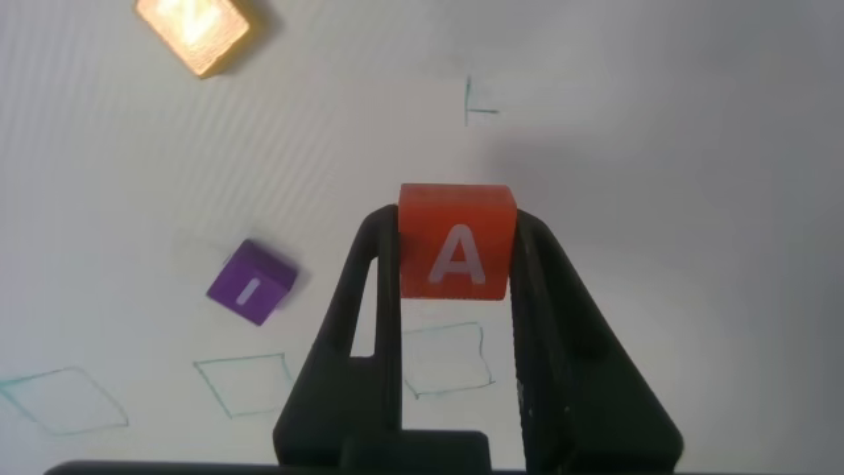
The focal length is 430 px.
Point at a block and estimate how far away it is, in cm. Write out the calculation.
Position in the image: (455, 246)
Edges: (456, 298), (458, 185)
Span in the image = √((458 − 456)² + (298 − 185)²) = 113 px
True span ≈ 3.2 cm
Distance = focal length × true span ÷ span in the image = 430 × 3.2 ÷ 113 = 12.2 cm
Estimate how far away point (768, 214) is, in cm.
19.1
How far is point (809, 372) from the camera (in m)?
0.236
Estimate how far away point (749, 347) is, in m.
0.228
